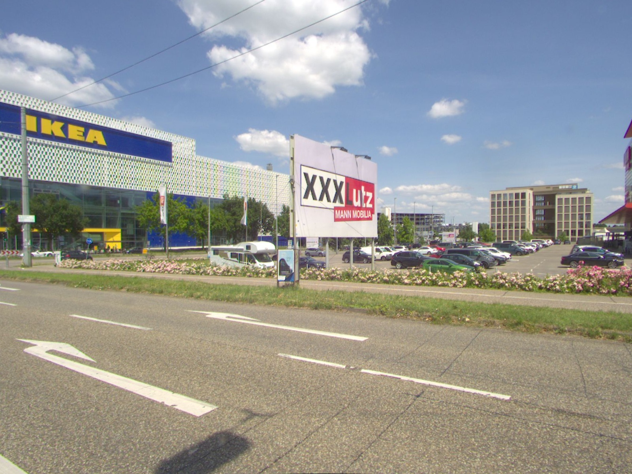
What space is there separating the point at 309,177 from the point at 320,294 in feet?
27.7

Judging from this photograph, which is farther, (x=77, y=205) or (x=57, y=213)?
(x=77, y=205)

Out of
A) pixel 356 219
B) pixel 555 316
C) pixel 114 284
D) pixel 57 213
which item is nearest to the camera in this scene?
pixel 555 316

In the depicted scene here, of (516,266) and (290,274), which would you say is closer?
(290,274)

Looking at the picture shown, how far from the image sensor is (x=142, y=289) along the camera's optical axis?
13215 millimetres

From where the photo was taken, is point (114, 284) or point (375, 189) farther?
point (375, 189)

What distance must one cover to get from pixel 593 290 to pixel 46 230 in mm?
84702

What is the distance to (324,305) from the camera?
9.23m

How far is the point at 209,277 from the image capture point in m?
17.3

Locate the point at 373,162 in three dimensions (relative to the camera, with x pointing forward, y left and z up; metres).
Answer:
(22.66, -3.37, 4.15)

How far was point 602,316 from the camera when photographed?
7.10 metres

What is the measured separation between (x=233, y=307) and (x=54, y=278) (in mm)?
12161

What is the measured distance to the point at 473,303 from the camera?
8.51 metres

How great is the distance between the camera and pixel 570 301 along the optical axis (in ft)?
30.4

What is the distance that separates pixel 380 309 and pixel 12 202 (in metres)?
82.4

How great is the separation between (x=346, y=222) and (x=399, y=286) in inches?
296

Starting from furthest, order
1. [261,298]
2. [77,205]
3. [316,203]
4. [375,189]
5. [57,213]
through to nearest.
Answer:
[77,205], [57,213], [375,189], [316,203], [261,298]

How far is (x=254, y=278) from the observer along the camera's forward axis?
54.1 ft

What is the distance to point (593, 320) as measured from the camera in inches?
267

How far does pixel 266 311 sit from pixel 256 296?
151 cm

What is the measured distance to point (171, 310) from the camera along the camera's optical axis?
9.28 metres

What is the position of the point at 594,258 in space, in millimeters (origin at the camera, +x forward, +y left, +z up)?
(35145, -25608, -1867)

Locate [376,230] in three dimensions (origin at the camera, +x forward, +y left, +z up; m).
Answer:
(22.95, -3.58, 0.40)
